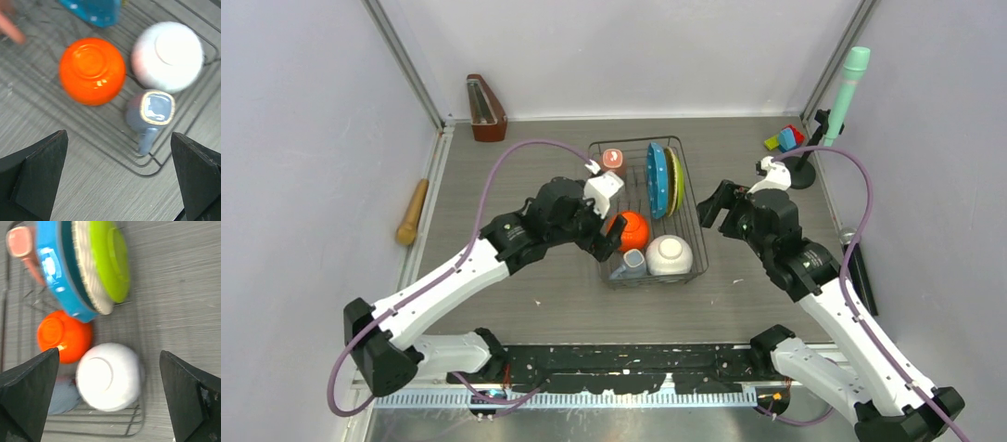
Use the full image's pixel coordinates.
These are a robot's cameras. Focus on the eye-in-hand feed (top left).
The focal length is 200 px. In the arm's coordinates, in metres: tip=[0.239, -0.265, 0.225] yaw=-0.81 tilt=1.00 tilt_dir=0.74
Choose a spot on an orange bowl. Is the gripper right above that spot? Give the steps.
Orange bowl: at (92, 70)
Going straight down, the gripper lands at: (115, 135)
Gap right in the picture ~ -0.034 m
Gap up in the picture ~ 0.092 m
Picture right, in the arm's axes = (cos(yaw), sin(yaw)) = (cos(-0.81), sin(-0.81)) = (0.689, -0.724)
Picture up, in the arm's axes = (-sin(yaw), cos(yaw)) = (0.724, 0.689)
Move = gap right * picture right + gap up * picture up = -0.034 * (0.689, -0.724) + 0.092 * (0.724, 0.689) = (0.043, 0.088) m
Goal = tip + move = (0.239, -0.265) + (0.043, 0.088) = (0.282, -0.177) m
Distance to move = sqrt(0.043**2 + 0.088**2) = 0.098 m
Lined up (within 0.02 m)? 0.098 >= 0.02, so no
